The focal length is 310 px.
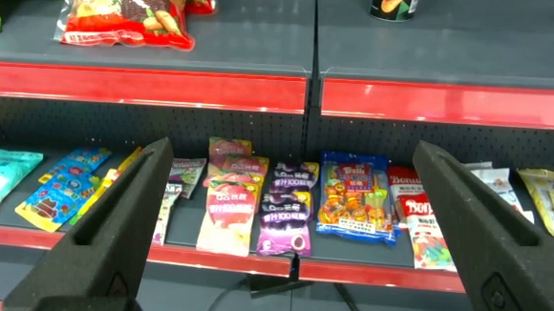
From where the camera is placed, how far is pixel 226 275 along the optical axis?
94.9 centimetres

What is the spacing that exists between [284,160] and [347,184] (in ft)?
0.590

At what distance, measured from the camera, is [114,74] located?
37.3 centimetres

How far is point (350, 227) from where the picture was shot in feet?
2.097

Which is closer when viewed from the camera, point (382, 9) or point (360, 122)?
point (382, 9)

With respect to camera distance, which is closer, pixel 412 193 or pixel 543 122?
pixel 543 122

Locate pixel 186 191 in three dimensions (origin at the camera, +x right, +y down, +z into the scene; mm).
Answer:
(-208, 83, 720)

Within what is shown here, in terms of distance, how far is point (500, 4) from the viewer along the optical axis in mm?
517

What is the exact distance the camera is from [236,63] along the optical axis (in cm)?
36.2

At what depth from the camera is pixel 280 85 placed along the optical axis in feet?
1.151

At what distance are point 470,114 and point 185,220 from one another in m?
0.562

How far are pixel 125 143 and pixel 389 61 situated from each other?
0.754m

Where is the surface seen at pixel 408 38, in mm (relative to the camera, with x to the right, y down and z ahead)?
(170, -152, 418)

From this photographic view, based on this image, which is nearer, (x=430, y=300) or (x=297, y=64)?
(x=297, y=64)

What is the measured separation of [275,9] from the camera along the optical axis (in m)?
0.503

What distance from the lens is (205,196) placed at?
72.7 cm

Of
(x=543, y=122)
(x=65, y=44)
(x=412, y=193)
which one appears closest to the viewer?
(x=543, y=122)

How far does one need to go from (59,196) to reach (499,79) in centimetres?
86.1

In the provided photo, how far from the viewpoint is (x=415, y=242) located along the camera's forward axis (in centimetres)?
63.5

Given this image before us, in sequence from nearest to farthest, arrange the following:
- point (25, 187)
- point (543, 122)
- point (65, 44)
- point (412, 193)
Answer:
point (543, 122), point (65, 44), point (412, 193), point (25, 187)

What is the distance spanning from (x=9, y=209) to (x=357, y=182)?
0.851 m

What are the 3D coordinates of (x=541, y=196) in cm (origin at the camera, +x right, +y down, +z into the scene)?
(59.6, 9.4, 72.0)

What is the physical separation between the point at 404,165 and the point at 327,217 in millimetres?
278
